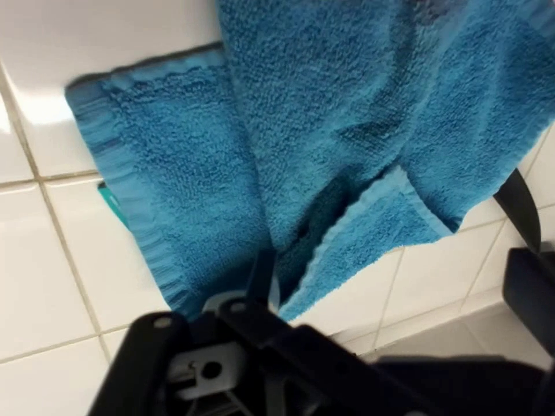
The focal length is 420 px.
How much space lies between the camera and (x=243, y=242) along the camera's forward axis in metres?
0.252

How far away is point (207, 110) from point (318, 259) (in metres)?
0.099

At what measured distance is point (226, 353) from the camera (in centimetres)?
11.4

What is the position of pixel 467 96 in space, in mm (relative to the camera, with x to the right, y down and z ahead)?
(111, -66, 240)

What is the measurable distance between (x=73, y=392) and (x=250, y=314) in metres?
0.234

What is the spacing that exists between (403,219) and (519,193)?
0.302ft

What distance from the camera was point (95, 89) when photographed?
0.176 metres

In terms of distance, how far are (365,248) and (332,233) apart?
5.5cm

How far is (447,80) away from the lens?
237 millimetres

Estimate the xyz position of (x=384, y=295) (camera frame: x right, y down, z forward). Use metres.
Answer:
(0.093, 0.076, 0.362)

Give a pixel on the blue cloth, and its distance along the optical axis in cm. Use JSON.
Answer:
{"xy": [321, 104], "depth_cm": 19.0}

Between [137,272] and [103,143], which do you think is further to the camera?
[137,272]

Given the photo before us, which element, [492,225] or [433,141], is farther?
[492,225]

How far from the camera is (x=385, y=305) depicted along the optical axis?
0.375 meters

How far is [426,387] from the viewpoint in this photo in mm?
85

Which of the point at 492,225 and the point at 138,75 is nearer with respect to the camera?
the point at 138,75

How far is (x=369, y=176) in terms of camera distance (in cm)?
22.4

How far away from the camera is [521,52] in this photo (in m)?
0.227
